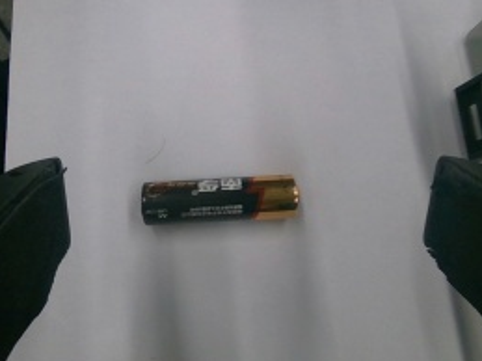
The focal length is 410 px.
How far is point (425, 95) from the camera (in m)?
0.15
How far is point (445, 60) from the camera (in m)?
0.15
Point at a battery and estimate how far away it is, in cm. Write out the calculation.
Location: (229, 198)
Edge pixels: (141, 203), (298, 196)
Size in the image = √((298 − 141)² + (203 − 196)²) = 157 px
Real size ≈ 4.8 cm
Depth = focal length × real size / size in the image = 410 × 4.8 / 157 = 12.5 cm
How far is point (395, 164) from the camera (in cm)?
14.2
